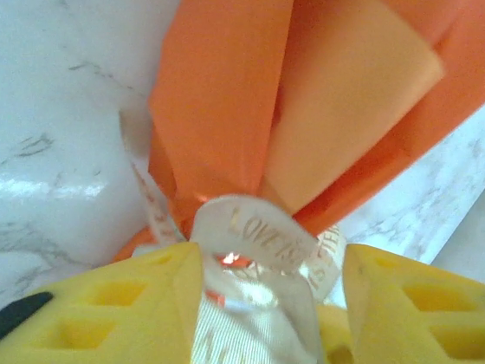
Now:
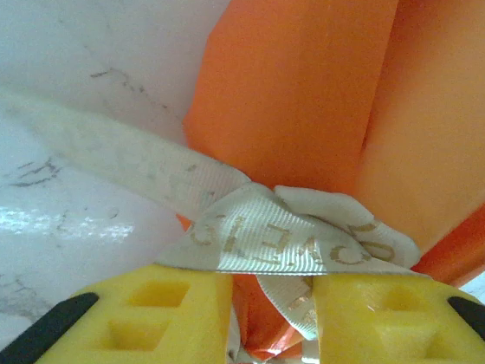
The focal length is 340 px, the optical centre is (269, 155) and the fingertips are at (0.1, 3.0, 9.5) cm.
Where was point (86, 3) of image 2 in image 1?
[61, 14]
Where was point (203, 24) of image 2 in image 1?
[154, 24]
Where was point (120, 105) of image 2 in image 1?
[94, 89]
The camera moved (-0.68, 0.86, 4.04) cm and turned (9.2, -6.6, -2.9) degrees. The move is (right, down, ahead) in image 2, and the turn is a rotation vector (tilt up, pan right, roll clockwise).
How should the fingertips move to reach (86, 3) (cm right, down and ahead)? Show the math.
In image 1: (61, 14)
Lens distortion: small
Without the rotation = (61, 14) rotated by (-9.2, 6.6, 2.9) degrees = (125, 72)
Shift in y = 72 - 3 = 69 px
Pixels from centre = 72 - 155 = -83 px
Depth = (focal length * move down - pixels from centre * move ahead) / shift = (340 * 0.86 - (-83) * 4.04) / 69 = (292.4 - (-335.32)) / 69 = 627.72 / 69 = 9.1 cm
Right of the camera = (x - centre x) * depth / focal length = (86 - 269) * 9.1 / 340 = -4.9 cm
Down from the camera = (y - centre y) * depth / focal length = (3 - 155) * 9.1 / 340 = -4.1 cm
From the fingertips = (right, down, depth) - fingertips = (-4.9, -4.1, 9.1) - (0.1, 3.0, 9.5) = (-5.0, -7.1, -0.4) cm
Between the fingers? no
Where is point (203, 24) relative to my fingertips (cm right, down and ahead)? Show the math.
In image 1: (154, 24)
Lens distortion: small
Without the rotation = (154, 24) rotated by (-9.2, 6.6, 2.9) degrees = (205, 82)
Shift in y = 82 - 24 = 58 px
Pixels from centre = 82 - 155 = -73 px
Depth = (focal length * move down - pixels from centre * move ahead) / shift = (340 * 0.86 - (-73) * 4.04) / 58 = (292.4 - (-294.92)) / 58 = 587.32 / 58 = 10.1 cm
Right of the camera = (x - centre x) * depth / focal length = (203 - 269) * 10.1 / 340 = -2.0 cm
Down from the camera = (y - centre y) * depth / focal length = (24 - 155) * 10.1 / 340 = -3.9 cm
From the fingertips = (right, down, depth) - fingertips = (-2.0, -3.9, 10.1) - (0.1, 3.0, 9.5) = (-2.1, -6.9, 0.6) cm
Between the fingers? no
